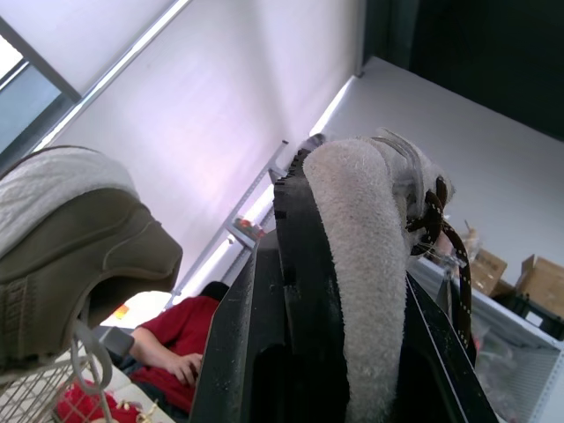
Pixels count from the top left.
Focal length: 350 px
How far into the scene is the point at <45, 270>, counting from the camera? Roughly 18.3 cm from the viewpoint.
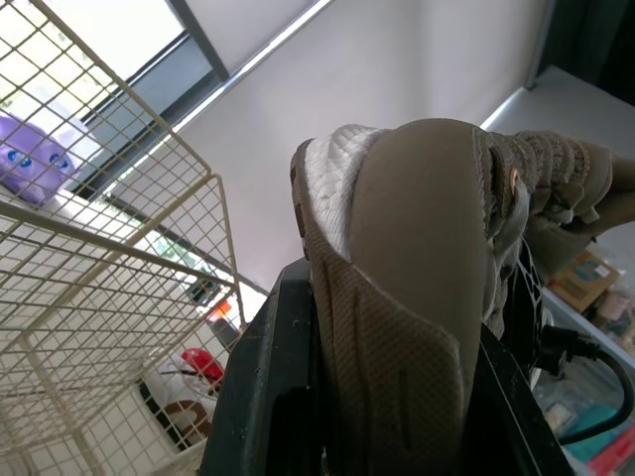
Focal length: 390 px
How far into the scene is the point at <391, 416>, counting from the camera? Roughly 5.8 cm from the viewpoint.
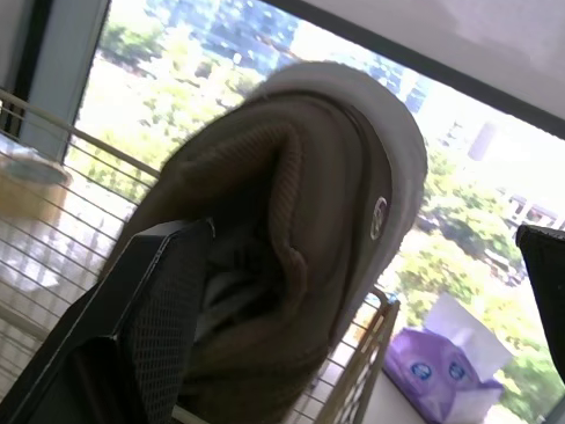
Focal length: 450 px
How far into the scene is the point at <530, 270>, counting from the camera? Roughly 9.3 cm from the viewpoint.
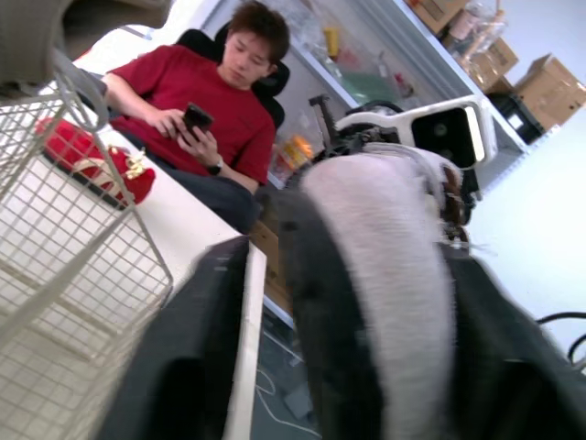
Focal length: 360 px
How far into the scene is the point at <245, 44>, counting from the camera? Roughly 114.4 cm from the viewpoint.
